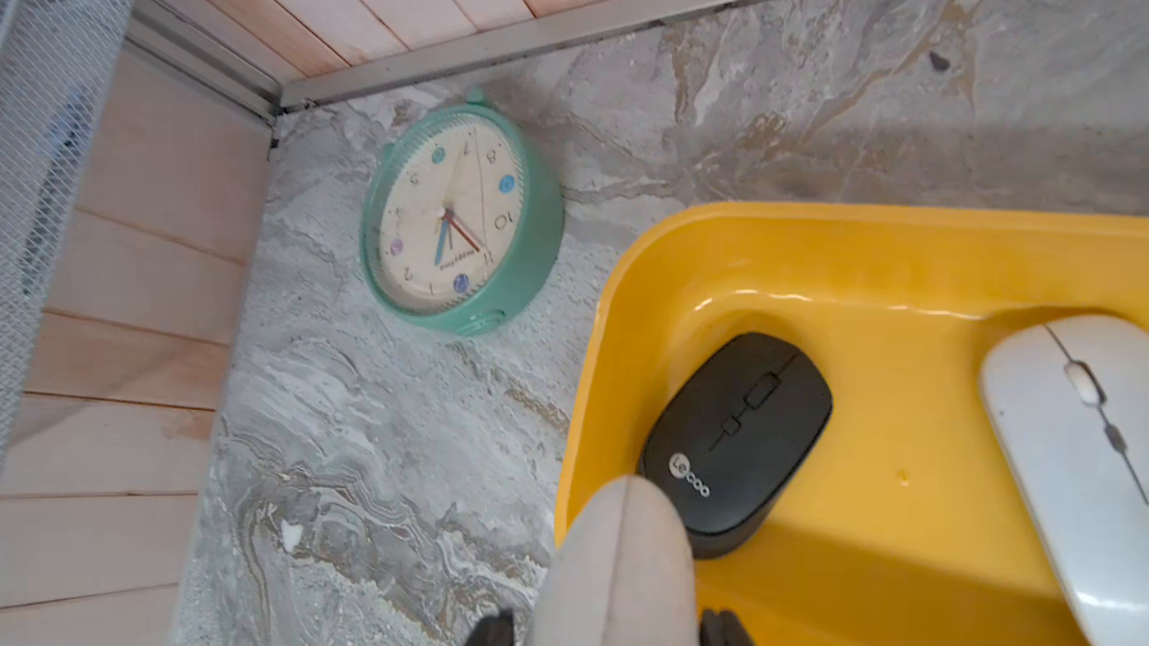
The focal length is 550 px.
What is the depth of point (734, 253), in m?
0.238
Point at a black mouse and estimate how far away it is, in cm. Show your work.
Location: (737, 429)
Edge pixels: (670, 400), (787, 480)
Span in the image = √((787 − 670)² + (480 − 400)²) = 142 px
True span ≈ 5.5 cm
Distance from the camera = focal length × true span ÷ span in the image = 550 × 5.5 ÷ 142 = 21.3 cm
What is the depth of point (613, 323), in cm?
22.5
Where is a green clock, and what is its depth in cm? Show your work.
Location: (463, 216)
Edge pixels: (373, 292), (541, 159)
Span in the image = √((541 − 373)² + (292 − 159)²) = 214 px
True span ≈ 12.0 cm
Distance from the camera = focal length × true span ÷ span in the image = 550 × 12.0 ÷ 214 = 30.8 cm
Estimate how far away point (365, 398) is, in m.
0.357
